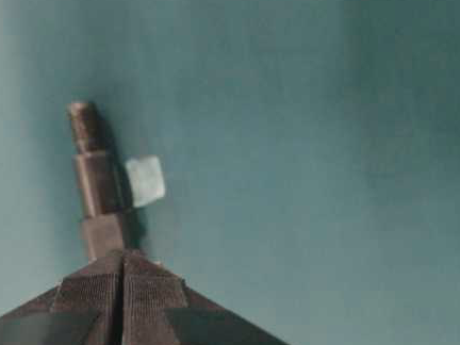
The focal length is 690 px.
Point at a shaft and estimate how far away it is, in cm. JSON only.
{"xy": [95, 180], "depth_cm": 23.7}
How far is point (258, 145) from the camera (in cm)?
24.4
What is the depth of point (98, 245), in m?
0.237
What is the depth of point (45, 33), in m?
0.242
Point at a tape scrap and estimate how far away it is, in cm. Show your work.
Position in the image: (147, 180)
Edges: (141, 157), (151, 202)
Span in pixels = sqrt((151 - 141)^2 + (202 - 157)^2) = 46 px
Real span ≈ 1.6 cm
Depth = focal length * real span / span in pixels = 690 * 1.6 / 46 = 24.0 cm
